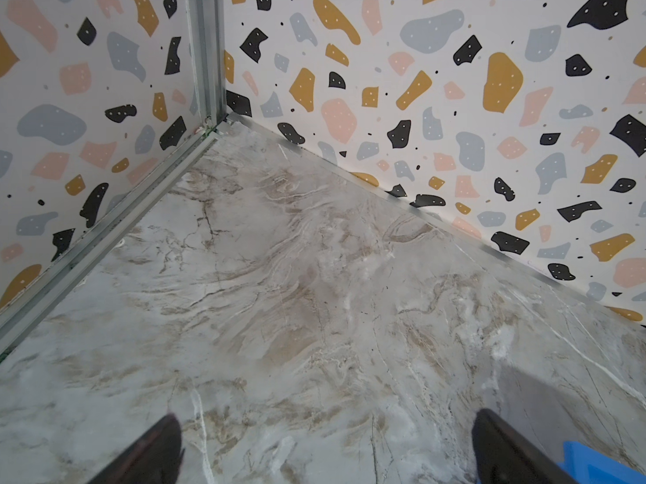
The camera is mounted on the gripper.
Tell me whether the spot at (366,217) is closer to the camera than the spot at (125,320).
No.
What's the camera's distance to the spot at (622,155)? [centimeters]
35.2
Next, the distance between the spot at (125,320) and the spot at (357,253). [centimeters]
27.2
